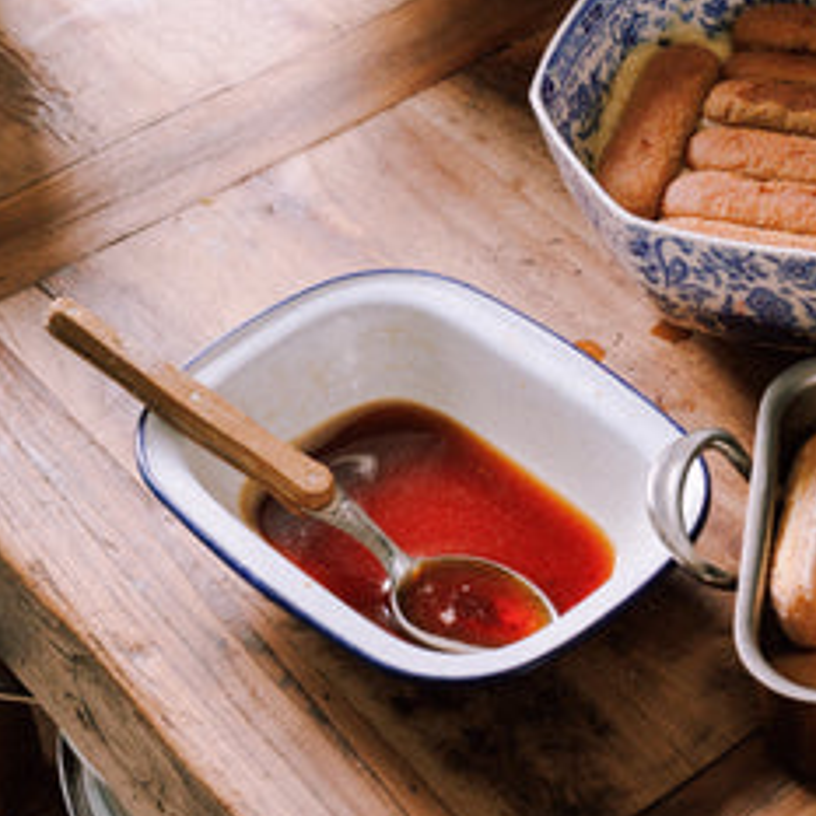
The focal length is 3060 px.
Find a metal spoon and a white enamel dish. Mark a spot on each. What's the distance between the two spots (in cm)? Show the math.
Metal spoon: pixel (316, 495), depth ≈ 108.6 cm
White enamel dish: pixel (453, 383), depth ≈ 116.8 cm
Difference across the image ≈ 5.1 cm
Depth difference = 116.8 - 108.6 = 8.2 cm
Straight-line distance = √(difference across the image² + depth difference²) = √(5.1² + 8.2²) = 9.7 cm
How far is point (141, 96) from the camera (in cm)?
129.0
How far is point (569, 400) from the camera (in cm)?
113.8
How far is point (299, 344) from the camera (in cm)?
115.1
